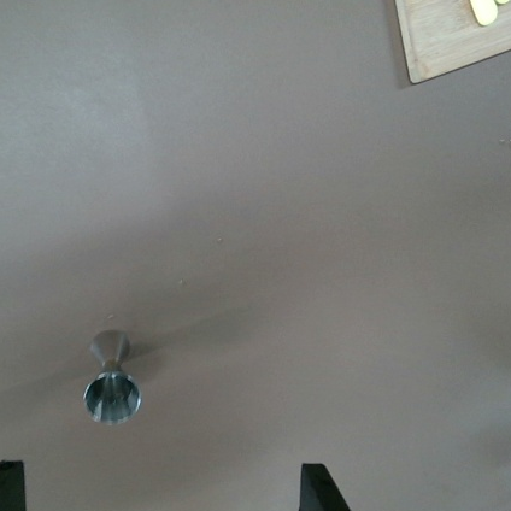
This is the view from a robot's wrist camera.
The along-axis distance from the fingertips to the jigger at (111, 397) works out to 24.1 cm.
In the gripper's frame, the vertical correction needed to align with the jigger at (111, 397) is 5.0 cm down.
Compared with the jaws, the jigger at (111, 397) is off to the left.
